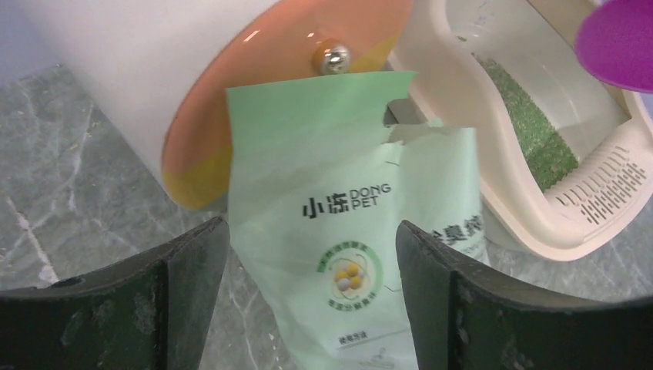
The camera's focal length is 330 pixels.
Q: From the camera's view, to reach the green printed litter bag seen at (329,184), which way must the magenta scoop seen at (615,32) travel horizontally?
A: left
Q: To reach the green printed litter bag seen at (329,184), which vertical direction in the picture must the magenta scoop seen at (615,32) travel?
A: down
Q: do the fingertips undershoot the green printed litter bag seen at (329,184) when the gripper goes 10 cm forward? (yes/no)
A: no
